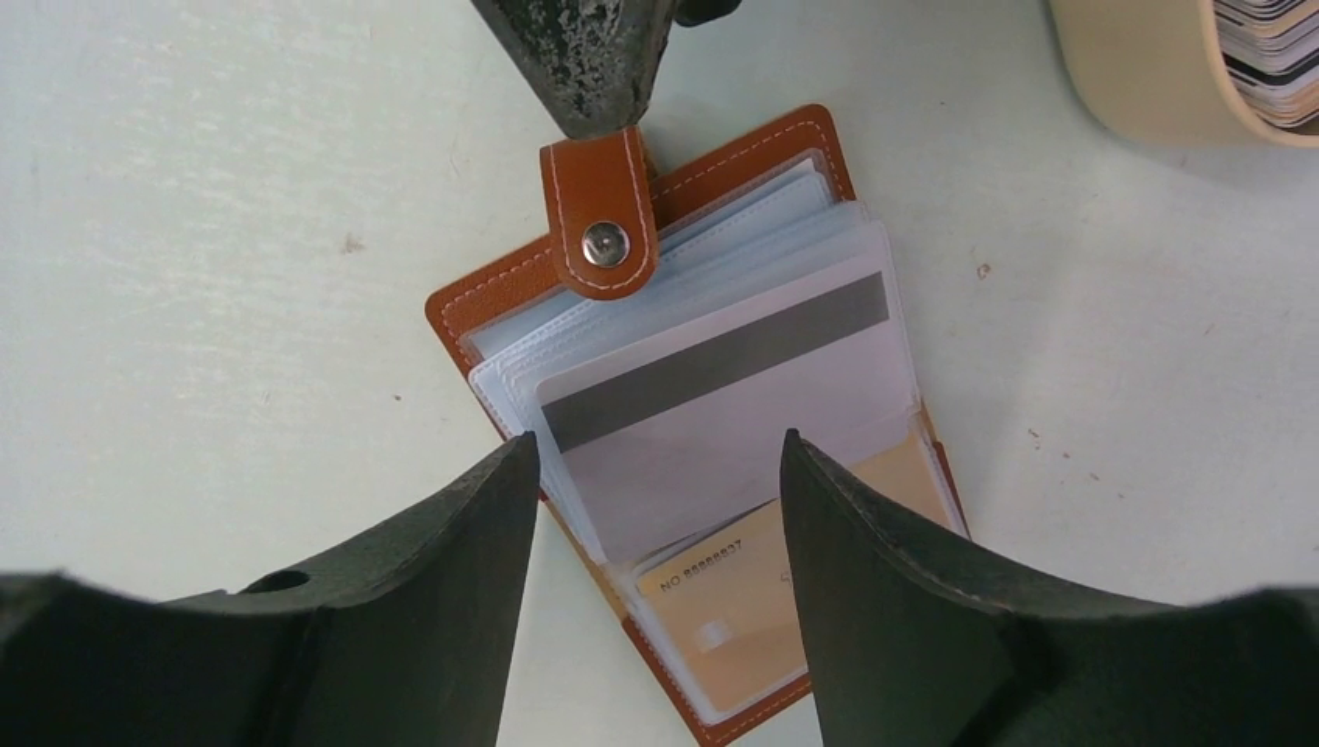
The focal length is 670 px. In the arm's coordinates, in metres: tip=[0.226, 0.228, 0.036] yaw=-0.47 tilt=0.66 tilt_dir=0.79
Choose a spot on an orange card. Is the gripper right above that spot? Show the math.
Orange card: at (747, 606)
Spot straight below the gripper: (649, 436)
Offset right in the image ~ 0.028 m
Offset up in the image ~ -0.055 m
Image right, in the arm's axes = (cos(yaw), sin(yaw)) = (cos(-0.47), sin(-0.47)) = (0.892, -0.453)
Image up, in the arm's axes = (-sin(yaw), cos(yaw)) = (0.453, 0.892)
Move = offset right * image right + offset up * image up = 0.028 * (0.892, -0.453) + (-0.055) * (0.453, 0.892) = (0.000, -0.062) m
Target = tip + move = (0.226, 0.228) + (0.000, -0.062) = (0.226, 0.166) m
Length of the move = sqrt(0.000**2 + (-0.062)**2) = 0.062 m
Lined up (within 0.02 m)? 0.062 >= 0.02, so no
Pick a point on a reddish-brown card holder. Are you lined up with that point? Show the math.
Reddish-brown card holder: at (467, 313)
Spot straight below the gripper: (649, 436)
Offset right in the image ~ -0.039 m
Offset up in the image ~ 0.028 m
Image right, in the arm's axes = (cos(yaw), sin(yaw)) = (cos(-0.47), sin(-0.47)) = (0.892, -0.453)
Image up, in the arm's axes = (-sin(yaw), cos(yaw)) = (0.453, 0.892)
Move = offset right * image right + offset up * image up = -0.039 * (0.892, -0.453) + 0.028 * (0.453, 0.892) = (-0.022, 0.043) m
Target = tip + move = (0.226, 0.228) + (-0.022, 0.043) = (0.204, 0.271) m
Length of the move = sqrt((-0.022)**2 + 0.043**2) = 0.048 m
Lined up (within 0.02 m)? 0.048 >= 0.02, so no
